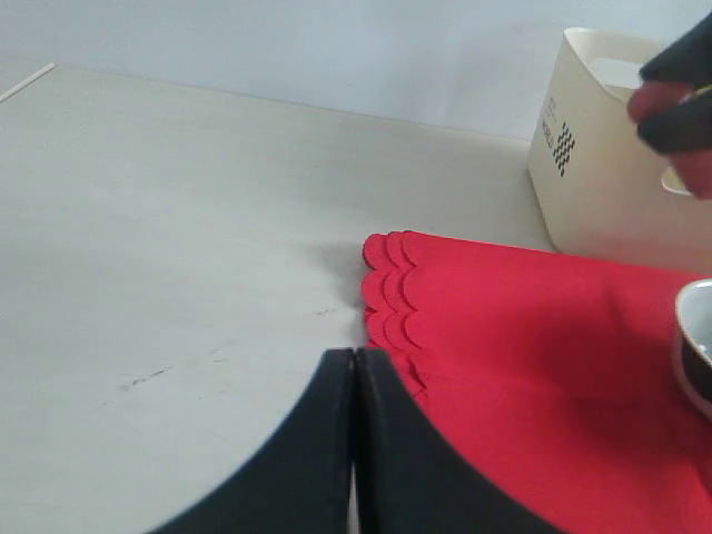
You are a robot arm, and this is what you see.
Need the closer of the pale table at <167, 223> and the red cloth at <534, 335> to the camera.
red cloth

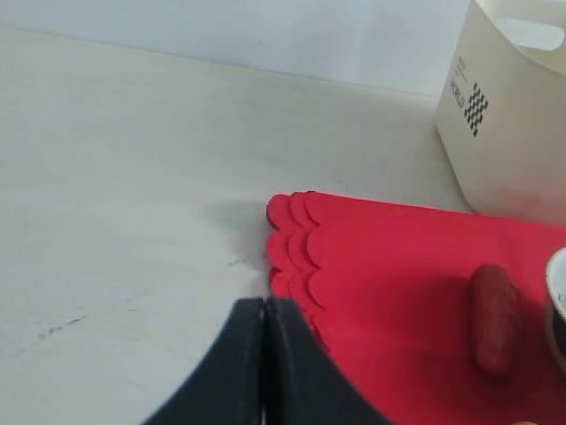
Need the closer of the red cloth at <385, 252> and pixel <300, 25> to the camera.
red cloth at <385, 252>

